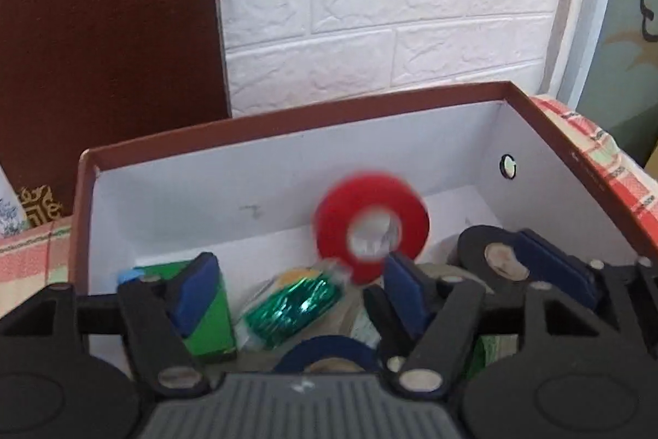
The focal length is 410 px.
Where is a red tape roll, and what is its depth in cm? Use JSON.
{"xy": [372, 214], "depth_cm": 24.0}
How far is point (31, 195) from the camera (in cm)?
29.8
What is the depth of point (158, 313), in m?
0.081
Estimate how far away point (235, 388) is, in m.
0.057
